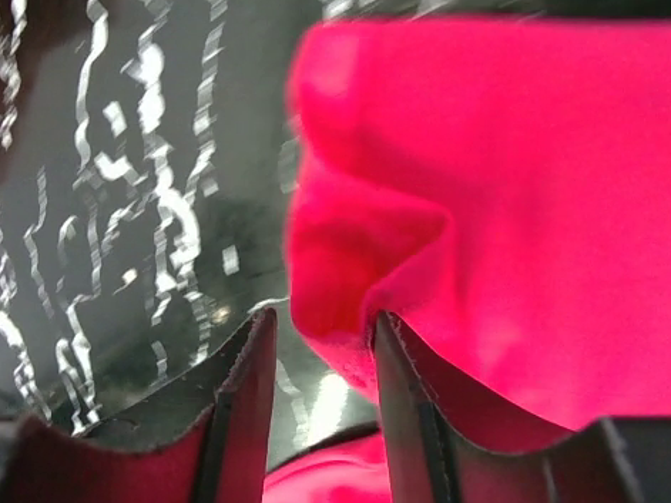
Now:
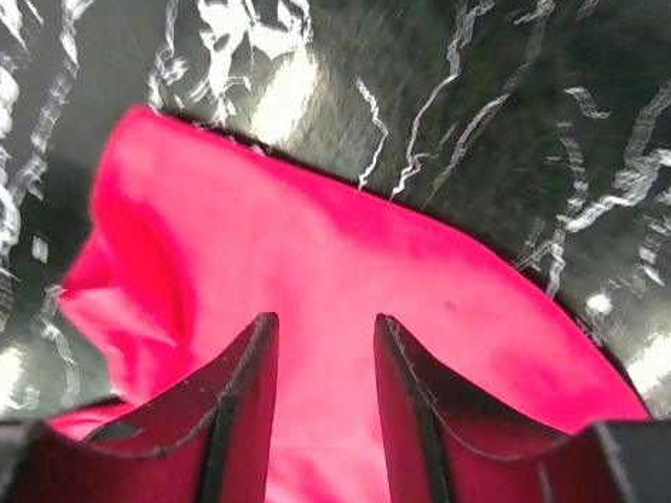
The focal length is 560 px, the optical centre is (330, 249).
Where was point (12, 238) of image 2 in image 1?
[196, 253]
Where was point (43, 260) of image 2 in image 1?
[236, 270]
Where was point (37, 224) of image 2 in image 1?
[222, 230]
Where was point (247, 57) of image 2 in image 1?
out of view
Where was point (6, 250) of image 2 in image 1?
[195, 272]
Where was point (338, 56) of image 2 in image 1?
out of view
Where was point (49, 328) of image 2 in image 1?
hidden
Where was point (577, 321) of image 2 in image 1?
out of view
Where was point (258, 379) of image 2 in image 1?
on the gripper
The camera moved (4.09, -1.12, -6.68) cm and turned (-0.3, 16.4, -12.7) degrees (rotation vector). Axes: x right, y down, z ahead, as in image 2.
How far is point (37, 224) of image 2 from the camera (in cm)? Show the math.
Match in image 1: (222, 230)
Lens distortion: small
With the camera's turn undone = (222, 230) rotated by (0.3, -16.4, 12.7) degrees = (50, 180)
Parallax in y = 180 - 224 = -44 px
Pixels from centre = 180 - 249 = -69 px
Depth = (focal length × move down - pixels from centre × move ahead) / parallax = (560 × (-1.12) - (-69) × (-6.68)) / (-44) = (-627.2 - 460.92) / (-44) = -1088.12 / (-44) = 24.7 cm
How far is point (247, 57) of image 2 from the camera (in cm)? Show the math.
Match in image 1: out of view, so can't triangulate
Depth ≈ 20.3 cm
